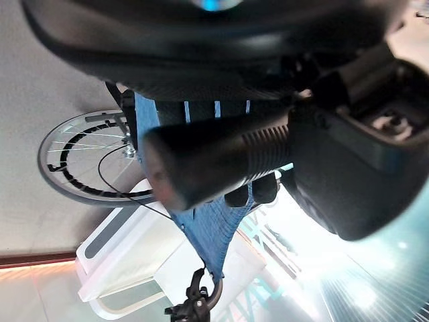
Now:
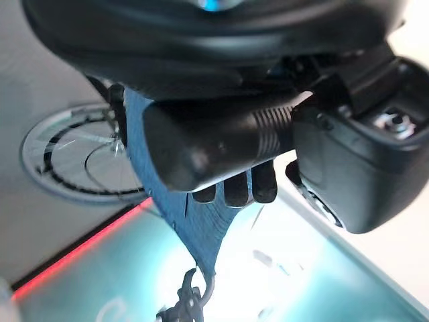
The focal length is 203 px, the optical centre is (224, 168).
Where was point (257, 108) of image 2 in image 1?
moved
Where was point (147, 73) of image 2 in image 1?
on the gripper
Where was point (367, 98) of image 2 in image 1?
on the gripper
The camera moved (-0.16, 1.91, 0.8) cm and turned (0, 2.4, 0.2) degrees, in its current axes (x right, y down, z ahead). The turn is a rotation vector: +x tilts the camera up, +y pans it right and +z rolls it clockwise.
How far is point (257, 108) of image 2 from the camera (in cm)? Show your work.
In image 1: it moved, so can't triangulate
Estimated depth ≈ 8.3 cm
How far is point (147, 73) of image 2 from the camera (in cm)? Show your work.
In image 1: it moves with the camera, so can't triangulate
Estimated depth ≈ 5.6 cm
